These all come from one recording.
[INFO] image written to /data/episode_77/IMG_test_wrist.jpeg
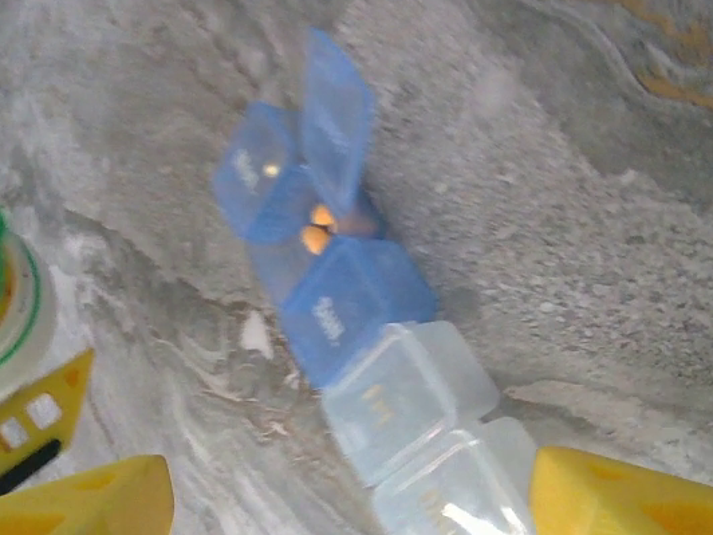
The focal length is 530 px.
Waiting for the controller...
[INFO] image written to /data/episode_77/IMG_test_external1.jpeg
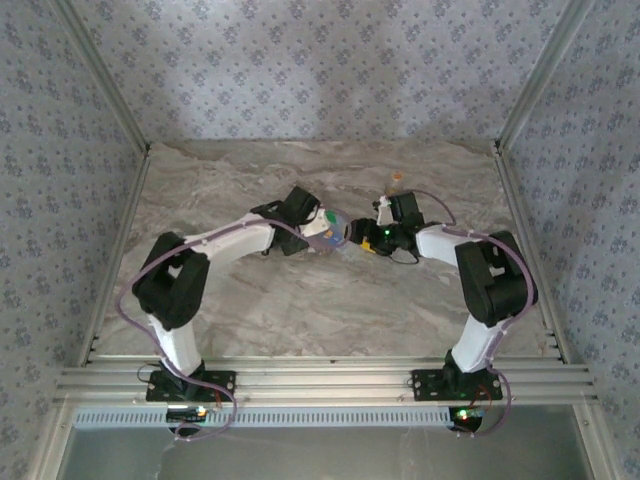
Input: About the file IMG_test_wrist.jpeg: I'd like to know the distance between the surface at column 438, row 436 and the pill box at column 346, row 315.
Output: 3.8 centimeters
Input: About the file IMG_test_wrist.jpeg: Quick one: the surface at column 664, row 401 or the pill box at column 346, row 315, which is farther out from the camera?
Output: The pill box at column 346, row 315
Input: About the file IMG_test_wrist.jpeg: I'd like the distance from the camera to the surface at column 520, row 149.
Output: 12.6 centimeters
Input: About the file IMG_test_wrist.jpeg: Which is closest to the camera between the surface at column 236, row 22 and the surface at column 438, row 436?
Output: The surface at column 438, row 436
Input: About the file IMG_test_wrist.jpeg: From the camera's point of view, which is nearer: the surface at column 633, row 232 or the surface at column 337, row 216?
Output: The surface at column 633, row 232
